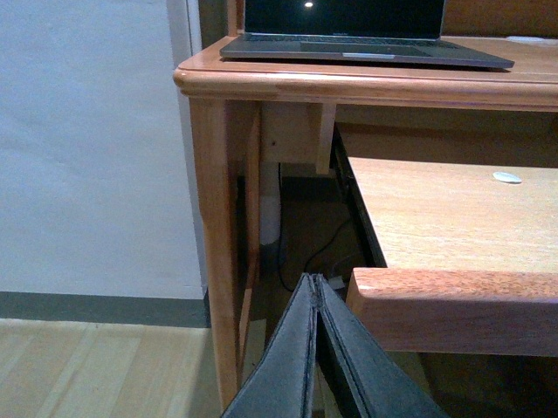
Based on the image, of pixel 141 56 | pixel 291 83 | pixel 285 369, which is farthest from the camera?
pixel 141 56

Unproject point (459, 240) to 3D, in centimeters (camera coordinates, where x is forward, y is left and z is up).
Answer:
(23.4, -12.2, -2.1)

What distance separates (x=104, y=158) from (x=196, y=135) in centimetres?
40.8

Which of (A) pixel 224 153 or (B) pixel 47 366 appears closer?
(A) pixel 224 153

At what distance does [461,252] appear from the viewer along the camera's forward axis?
222 millimetres

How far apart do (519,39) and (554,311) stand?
0.673 meters

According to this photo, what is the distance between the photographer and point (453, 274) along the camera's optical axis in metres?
0.175

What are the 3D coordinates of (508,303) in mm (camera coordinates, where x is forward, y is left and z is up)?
(163, -109, -45)

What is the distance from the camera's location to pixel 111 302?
89.7 centimetres

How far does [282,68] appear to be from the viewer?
32.1 cm

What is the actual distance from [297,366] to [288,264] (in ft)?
3.724

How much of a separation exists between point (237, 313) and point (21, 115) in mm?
528

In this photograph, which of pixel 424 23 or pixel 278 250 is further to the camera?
pixel 278 250

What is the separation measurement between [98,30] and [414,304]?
0.624 m

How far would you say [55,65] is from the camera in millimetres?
582

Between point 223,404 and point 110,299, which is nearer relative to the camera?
point 223,404

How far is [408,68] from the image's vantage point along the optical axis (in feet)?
1.126

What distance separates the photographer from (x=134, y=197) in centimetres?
72.0

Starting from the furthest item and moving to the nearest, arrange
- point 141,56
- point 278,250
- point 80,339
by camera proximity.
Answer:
point 278,250
point 80,339
point 141,56

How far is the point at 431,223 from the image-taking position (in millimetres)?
250

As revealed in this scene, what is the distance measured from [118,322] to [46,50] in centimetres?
67.9

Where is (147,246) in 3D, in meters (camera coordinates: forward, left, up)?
(0.795, 0.302, -0.086)

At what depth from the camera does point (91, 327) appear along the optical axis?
92.3 centimetres
